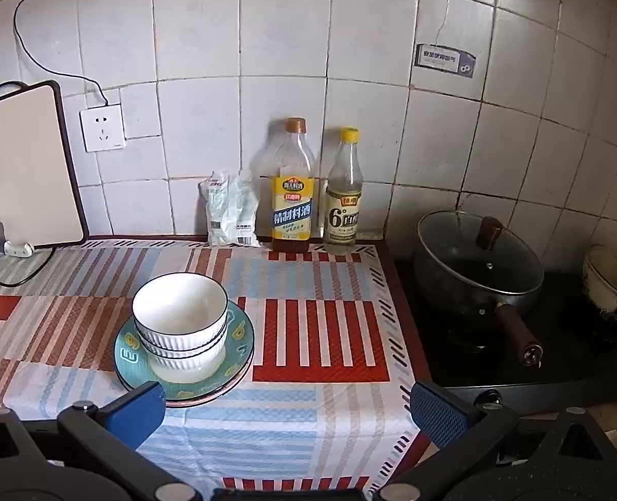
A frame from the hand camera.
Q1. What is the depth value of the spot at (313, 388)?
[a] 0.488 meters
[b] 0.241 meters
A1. [a] 0.488 meters

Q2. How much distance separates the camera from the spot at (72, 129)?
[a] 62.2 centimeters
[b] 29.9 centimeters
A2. [a] 62.2 centimeters

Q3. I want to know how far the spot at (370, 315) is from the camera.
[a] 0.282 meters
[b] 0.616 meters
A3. [b] 0.616 meters

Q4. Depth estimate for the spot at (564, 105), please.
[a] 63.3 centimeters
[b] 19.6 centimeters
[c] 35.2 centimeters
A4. [a] 63.3 centimeters

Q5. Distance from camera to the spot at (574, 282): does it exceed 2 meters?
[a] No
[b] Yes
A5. [a] No

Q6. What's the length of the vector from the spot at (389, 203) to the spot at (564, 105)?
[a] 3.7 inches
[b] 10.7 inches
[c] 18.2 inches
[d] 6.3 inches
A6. [c] 18.2 inches

